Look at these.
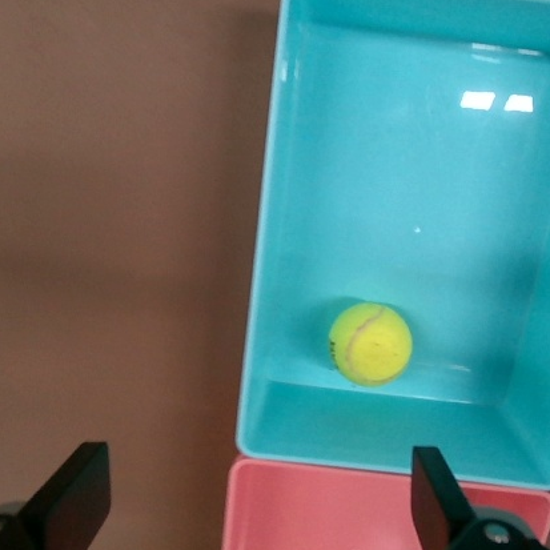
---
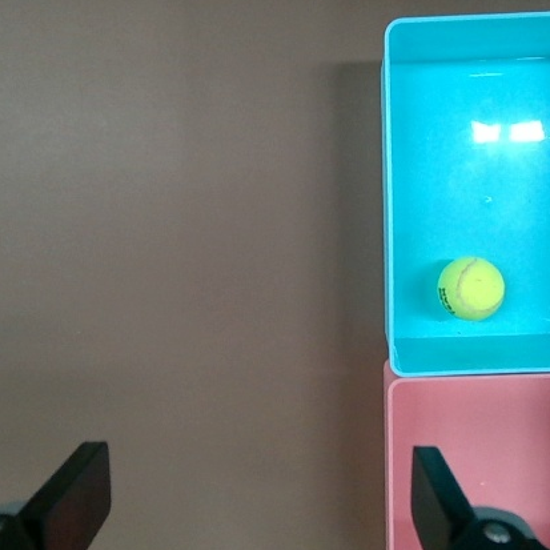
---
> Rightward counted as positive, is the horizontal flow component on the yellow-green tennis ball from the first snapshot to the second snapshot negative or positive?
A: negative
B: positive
B
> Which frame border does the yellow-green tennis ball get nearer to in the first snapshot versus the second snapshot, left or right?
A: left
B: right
A
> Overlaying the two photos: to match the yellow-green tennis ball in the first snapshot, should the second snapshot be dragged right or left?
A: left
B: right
A
